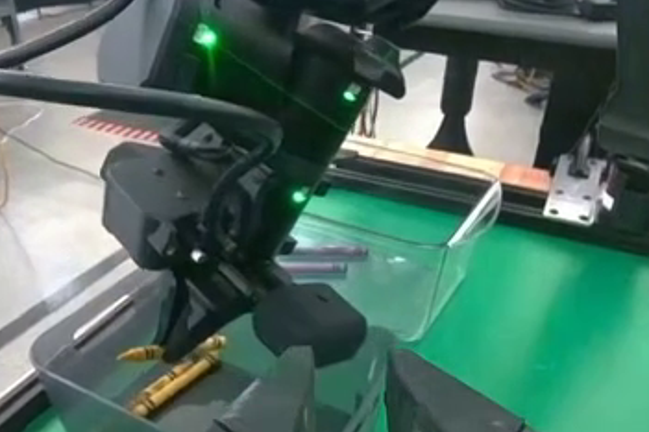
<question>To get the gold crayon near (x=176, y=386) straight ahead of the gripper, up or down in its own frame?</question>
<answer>down</answer>
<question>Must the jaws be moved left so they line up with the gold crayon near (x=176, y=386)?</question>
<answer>yes</answer>
